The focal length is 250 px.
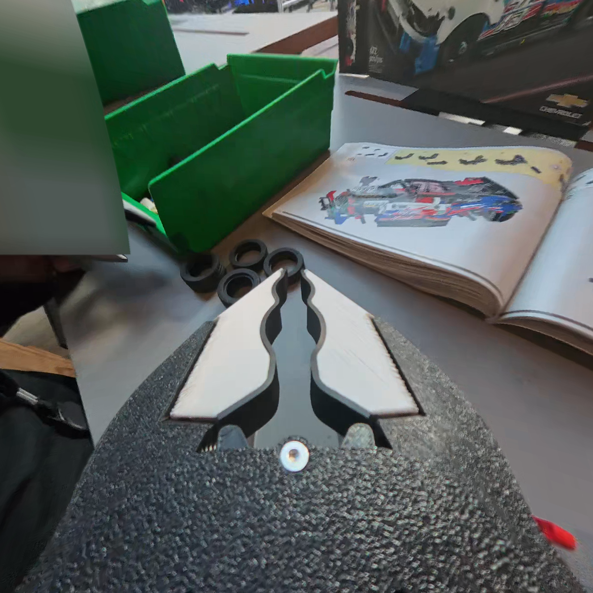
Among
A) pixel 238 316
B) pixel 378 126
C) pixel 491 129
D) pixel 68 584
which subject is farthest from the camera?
pixel 378 126

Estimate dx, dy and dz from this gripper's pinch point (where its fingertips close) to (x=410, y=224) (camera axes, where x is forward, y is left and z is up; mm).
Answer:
(80, -107, 53)

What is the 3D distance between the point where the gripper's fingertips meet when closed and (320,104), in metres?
0.284

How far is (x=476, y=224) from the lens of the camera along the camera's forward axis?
21.1 centimetres

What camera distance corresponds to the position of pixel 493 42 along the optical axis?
339 millimetres

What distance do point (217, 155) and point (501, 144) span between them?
35.9 cm

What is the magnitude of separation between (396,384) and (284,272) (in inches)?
3.24

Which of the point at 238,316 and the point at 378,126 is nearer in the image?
the point at 238,316

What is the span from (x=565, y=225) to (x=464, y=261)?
10.2 centimetres

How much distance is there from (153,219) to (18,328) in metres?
1.544

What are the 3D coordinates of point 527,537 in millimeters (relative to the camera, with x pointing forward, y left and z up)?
(44, -41, -43)

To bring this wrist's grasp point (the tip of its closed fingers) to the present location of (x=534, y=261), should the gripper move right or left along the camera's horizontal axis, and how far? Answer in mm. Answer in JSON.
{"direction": "right", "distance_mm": 194}

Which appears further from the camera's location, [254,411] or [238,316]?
[238,316]

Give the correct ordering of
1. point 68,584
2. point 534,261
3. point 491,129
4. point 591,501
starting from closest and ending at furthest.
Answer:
point 68,584 → point 591,501 → point 534,261 → point 491,129

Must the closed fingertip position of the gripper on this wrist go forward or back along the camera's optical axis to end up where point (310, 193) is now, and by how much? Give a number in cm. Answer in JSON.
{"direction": "forward", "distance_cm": 15.3}

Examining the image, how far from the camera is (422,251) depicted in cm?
20.7

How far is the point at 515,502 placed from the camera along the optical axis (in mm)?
49

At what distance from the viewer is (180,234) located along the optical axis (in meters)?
0.256

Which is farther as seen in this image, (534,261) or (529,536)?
(534,261)

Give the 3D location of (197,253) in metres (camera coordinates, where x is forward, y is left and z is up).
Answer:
(0.271, 0.108, 0.047)

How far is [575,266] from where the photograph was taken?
18.1cm

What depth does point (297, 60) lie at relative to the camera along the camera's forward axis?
333mm

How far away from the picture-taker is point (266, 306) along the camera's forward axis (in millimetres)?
103

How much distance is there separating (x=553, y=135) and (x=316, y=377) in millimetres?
468

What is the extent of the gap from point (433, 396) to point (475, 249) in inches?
6.91

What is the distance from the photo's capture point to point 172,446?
57mm

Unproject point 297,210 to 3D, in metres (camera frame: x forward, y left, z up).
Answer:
(0.285, -0.001, 0.098)
